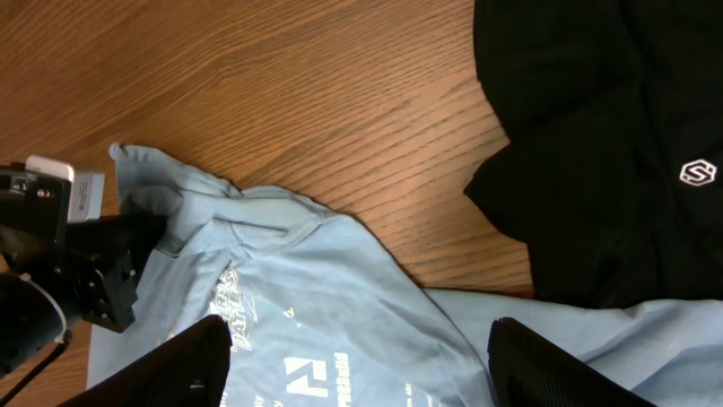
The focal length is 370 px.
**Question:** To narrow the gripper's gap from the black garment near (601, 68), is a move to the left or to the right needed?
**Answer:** right

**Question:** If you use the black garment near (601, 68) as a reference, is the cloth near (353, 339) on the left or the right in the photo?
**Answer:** left

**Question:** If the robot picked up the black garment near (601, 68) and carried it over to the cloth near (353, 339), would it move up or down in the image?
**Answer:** down

